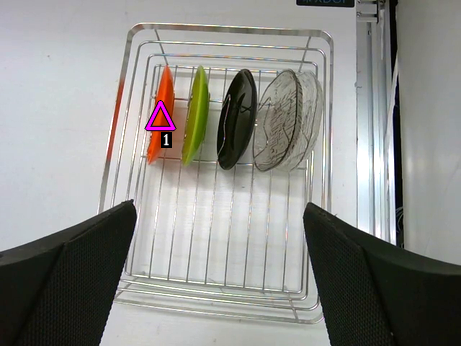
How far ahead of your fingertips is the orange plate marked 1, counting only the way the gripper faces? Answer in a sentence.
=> Depth-wise, along the approach, the orange plate marked 1 lies in front of the fingers by 22.0 centimeters.
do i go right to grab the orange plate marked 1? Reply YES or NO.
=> NO.
